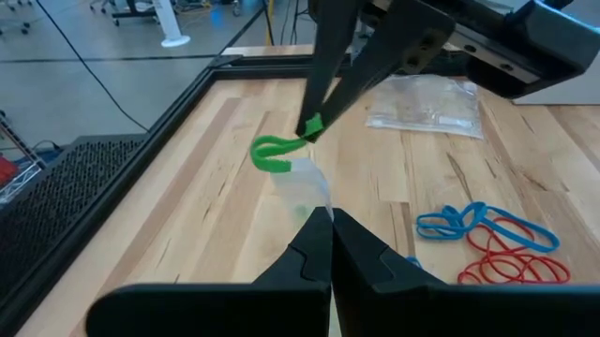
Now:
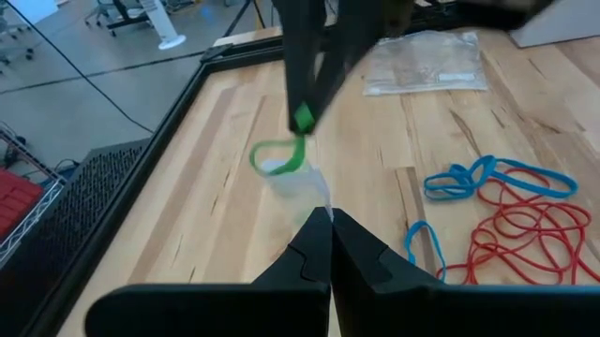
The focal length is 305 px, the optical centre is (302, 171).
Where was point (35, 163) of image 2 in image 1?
[14, 140]
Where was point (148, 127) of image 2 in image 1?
[140, 123]
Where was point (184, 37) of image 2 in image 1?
[188, 39]
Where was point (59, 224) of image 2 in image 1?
[32, 208]
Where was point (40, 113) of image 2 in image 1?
[26, 90]
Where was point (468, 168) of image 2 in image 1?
[460, 211]
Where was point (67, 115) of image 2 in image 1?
[55, 96]
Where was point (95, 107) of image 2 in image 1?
[86, 92]
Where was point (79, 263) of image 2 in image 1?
[56, 254]
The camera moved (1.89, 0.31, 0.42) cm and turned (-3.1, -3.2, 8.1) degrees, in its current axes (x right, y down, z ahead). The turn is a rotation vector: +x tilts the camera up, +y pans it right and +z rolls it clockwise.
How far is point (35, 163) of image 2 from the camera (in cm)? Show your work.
Same point in image 1: (14, 140)
Lens distortion: small
With the camera's turn undone = (14, 140) rotated by (3.1, 3.2, -8.1) degrees = (41, 163)
Parallax in x = 41 - 35 = 6 px, too small to triangulate
Estimated depth: about 102.4 cm
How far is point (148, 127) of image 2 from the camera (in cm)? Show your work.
Same point in image 1: (140, 123)
Lens distortion: small
With the camera's turn undone = (140, 123) rotated by (3.1, 3.2, -8.1) degrees = (154, 129)
Parallax in x = 154 - 148 = 6 px, too small to triangulate
Estimated depth: about 216.0 cm
